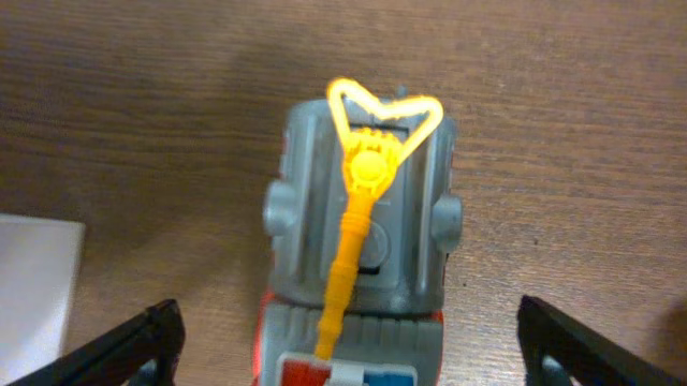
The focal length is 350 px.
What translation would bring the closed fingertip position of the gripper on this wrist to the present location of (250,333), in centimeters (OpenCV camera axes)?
(-3.8, 2.5, 5.1)

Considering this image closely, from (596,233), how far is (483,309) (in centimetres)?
5.9

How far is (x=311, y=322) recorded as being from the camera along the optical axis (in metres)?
0.076

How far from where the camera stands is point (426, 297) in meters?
0.078

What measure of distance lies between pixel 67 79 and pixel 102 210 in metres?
0.066

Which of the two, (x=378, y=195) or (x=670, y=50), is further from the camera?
(x=670, y=50)

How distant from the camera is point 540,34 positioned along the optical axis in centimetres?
15.9

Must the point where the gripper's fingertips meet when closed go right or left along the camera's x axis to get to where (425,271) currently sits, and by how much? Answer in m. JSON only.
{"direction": "right", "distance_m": 0.019}

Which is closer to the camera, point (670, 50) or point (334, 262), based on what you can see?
point (334, 262)

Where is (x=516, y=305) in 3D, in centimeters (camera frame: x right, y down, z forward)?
(7.4, 4.7, 14.4)

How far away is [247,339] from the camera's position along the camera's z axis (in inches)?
5.73

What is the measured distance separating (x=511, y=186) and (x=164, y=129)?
0.514 ft

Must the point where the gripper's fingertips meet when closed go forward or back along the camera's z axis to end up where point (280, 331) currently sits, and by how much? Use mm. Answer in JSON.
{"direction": "back", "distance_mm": 17}

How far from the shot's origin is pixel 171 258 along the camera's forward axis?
15.1cm

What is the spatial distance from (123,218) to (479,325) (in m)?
0.160

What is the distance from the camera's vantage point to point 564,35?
0.521ft

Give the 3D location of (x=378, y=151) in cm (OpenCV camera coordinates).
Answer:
(0.8, -0.9, 7.7)

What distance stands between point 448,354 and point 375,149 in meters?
0.107

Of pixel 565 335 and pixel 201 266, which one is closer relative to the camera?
pixel 565 335

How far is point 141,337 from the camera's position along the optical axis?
7.7 cm

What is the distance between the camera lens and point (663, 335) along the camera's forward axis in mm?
141

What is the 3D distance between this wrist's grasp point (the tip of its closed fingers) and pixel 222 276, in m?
0.074

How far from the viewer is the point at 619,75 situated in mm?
156

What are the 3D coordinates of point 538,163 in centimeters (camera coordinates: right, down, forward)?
(8.7, -1.2, 15.2)

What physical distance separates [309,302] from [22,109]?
0.176m
